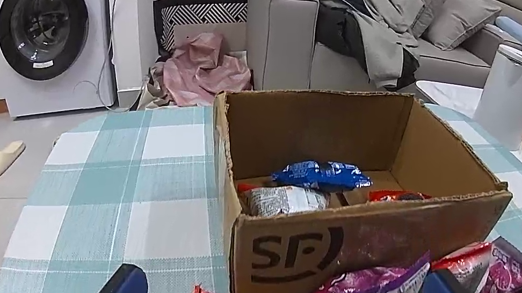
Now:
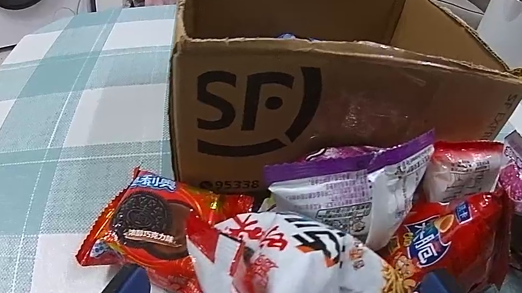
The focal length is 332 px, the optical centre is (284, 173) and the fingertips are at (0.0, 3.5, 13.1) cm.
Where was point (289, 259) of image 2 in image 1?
out of view
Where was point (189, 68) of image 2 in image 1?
[247, 235]
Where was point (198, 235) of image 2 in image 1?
out of view
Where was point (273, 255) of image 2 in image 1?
out of view
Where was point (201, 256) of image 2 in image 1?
out of view
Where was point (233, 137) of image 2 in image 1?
[278, 272]
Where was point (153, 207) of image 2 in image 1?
out of view
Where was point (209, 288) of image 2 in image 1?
out of view
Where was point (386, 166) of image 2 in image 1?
[389, 291]
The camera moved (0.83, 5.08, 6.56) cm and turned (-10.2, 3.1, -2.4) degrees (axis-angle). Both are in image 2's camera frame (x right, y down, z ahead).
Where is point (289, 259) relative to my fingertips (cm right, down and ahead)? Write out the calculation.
Match in image 1: out of view, so can't triangulate
Depth by eye: about 11.7 cm
Right of the camera = (x - centre x) * depth / focal length = (289 - 284) * 11.7 / 332 = 0.2 cm
Down from the camera = (y - centre y) * depth / focal length = (259 - 173) * 11.7 / 332 = 3.0 cm
From the fingertips = (right, down, depth) - fingertips = (0.2, 3.0, 11.7) - (0.0, 3.5, 13.1) = (0.2, -0.5, -1.4) cm
Is that point where the fingertips would close? yes
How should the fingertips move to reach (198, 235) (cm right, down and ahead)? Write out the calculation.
Match in image 1: out of view, so can't triangulate
Depth by eye: about 13.8 cm
Right of the camera: about -3.7 cm
Down from the camera: about 2.7 cm
From the fingertips = (right, down, depth) - fingertips = (-3.7, 2.7, 13.8) - (0.0, 3.5, 13.1) = (-3.7, -0.8, 0.7) cm
Is that point where the fingertips would close? maybe
